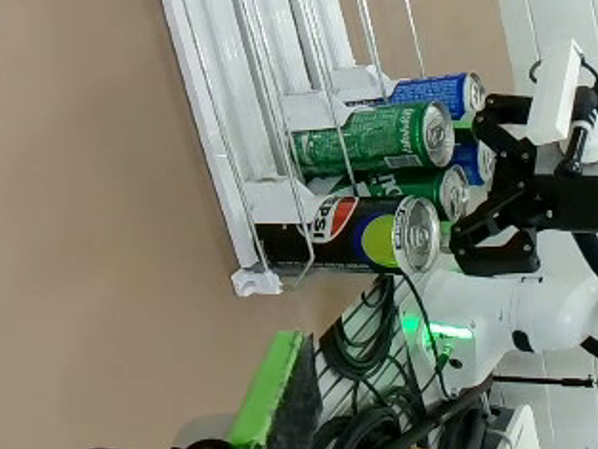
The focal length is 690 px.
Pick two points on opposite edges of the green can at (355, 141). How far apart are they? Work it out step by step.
Actual span ~ 12.9 cm
Opposite edges: (295, 147), (451, 133)
Span in pixels = sqrt((451 - 295)**2 + (147 - 133)**2) = 157 px
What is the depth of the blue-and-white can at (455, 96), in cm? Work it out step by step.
Actual span ~ 7.2 cm
Opposite edges: (402, 103), (484, 93)
Span in pixels = sqrt((484 - 402)**2 + (103 - 93)**2) = 83 px
Distance = focal length * actual span / span in pixels = 690 * 7.2 / 83 = 59.9 cm
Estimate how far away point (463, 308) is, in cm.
101.2
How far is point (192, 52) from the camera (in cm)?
48.3
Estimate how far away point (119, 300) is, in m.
0.420
